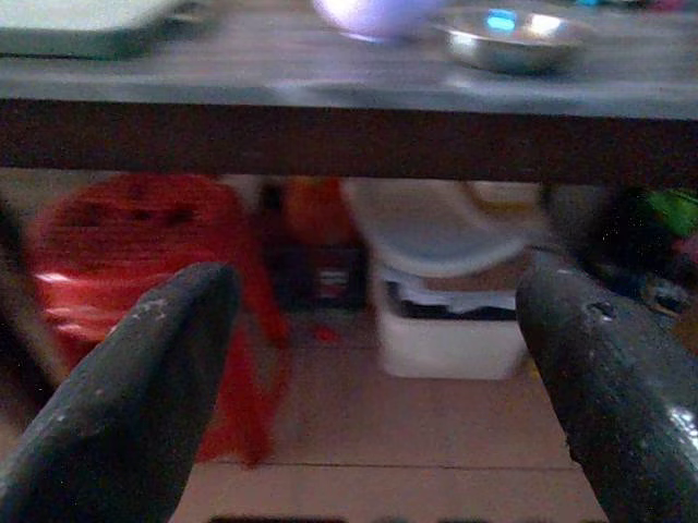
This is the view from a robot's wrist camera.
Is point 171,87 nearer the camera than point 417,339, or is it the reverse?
point 171,87
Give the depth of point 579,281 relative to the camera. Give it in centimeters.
8.6 cm
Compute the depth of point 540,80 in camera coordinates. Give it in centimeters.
37.9 cm
